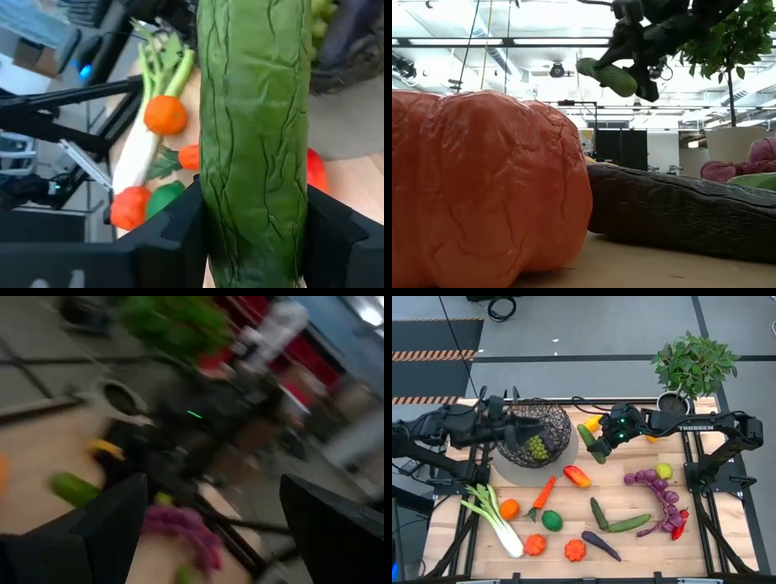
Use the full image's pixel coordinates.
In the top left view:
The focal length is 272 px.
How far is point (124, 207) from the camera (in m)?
0.433
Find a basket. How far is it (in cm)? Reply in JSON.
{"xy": [378, 37], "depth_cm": 18.4}
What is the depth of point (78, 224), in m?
2.419
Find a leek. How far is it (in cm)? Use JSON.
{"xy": [135, 152], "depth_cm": 50.3}
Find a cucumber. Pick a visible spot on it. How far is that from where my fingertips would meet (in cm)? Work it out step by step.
Where the fingertips would meet: at (251, 185), depth ~ 10.9 cm
Cucumber: at (253, 129), depth ~ 7.1 cm
Forward = object depth - fingertip depth = 7.1 - 10.9 = -3.8 cm
Right of the fingertips ~ -0.3 cm
Down from the fingertips ~ -2.1 cm
Total distance = sqrt(forward**2 + right**2 + down**2) = sqrt((-3.8)**2 + (-0.3)**2 + (-2.1)**2) = 4.4 cm
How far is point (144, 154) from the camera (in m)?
0.499
